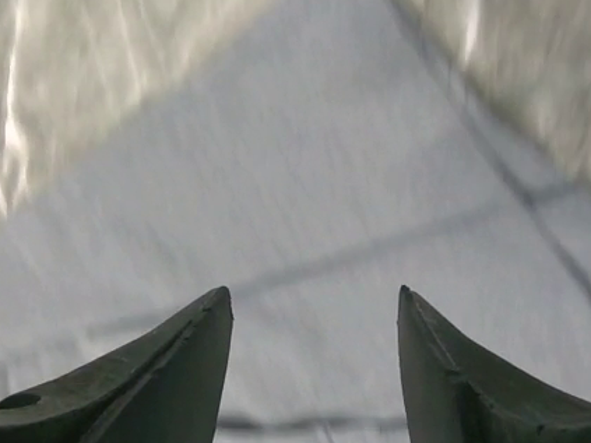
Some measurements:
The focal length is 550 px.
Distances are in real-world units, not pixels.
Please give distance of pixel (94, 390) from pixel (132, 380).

0.6 cm.

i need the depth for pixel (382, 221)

23.8 cm.

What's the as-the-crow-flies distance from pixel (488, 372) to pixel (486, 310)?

16.1 cm.

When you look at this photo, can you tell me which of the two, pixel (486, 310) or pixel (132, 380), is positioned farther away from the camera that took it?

Pixel (486, 310).

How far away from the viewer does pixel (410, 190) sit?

23.0 cm.

